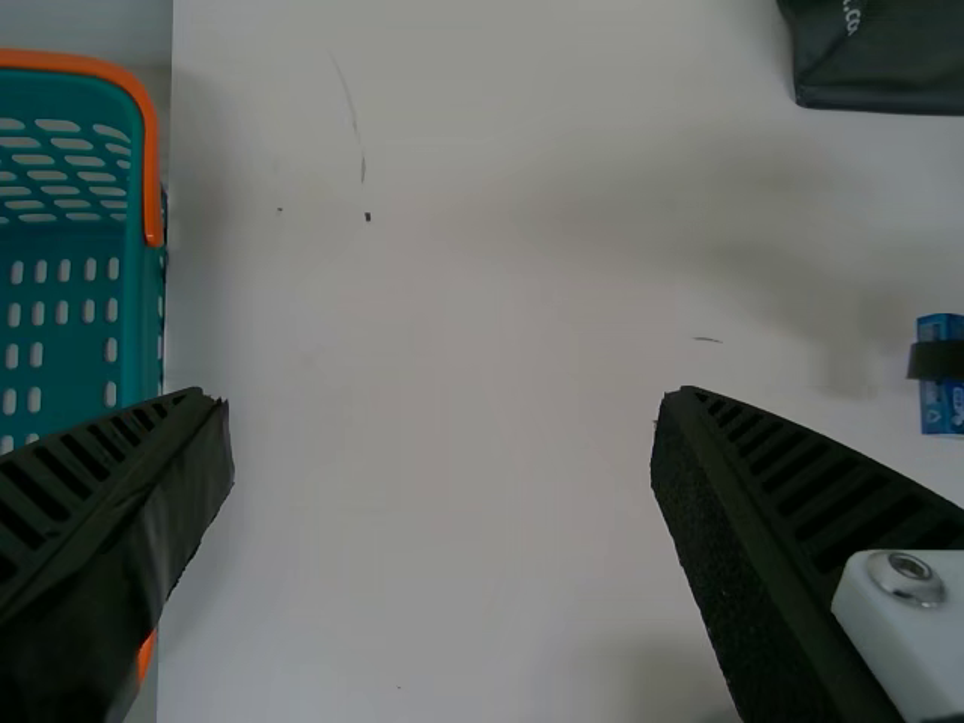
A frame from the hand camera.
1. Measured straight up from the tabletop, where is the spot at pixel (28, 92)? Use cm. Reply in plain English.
Its height is 2.7 centimeters.
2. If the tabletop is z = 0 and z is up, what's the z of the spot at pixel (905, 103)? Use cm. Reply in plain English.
It's 1.6 centimeters up.
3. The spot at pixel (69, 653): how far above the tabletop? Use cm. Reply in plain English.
Its height is 30.2 centimeters.
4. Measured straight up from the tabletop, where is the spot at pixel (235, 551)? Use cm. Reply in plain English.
Its height is 0.0 centimeters.
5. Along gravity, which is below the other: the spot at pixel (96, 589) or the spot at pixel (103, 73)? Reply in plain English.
The spot at pixel (103, 73) is lower.
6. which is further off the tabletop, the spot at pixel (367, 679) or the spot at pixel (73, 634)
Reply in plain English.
It's the spot at pixel (73, 634).
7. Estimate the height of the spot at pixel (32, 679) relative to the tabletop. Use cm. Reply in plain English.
Its height is 30.4 centimeters.
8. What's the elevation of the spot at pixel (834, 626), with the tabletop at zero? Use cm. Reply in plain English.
It's 31.7 centimeters up.
